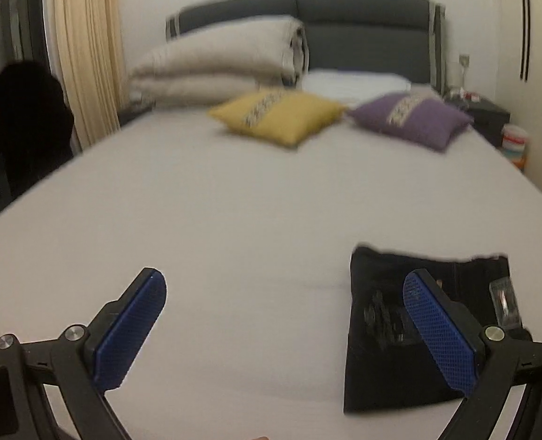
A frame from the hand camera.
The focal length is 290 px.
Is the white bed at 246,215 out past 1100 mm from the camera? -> No
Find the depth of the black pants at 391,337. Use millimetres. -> 363
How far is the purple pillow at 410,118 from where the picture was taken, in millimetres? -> 978
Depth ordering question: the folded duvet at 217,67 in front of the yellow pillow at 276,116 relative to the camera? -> No
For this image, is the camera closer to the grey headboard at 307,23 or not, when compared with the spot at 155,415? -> No
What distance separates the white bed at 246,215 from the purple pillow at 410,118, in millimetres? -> 760
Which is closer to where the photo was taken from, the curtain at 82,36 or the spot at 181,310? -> spot at 181,310
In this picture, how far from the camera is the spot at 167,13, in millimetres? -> 2124
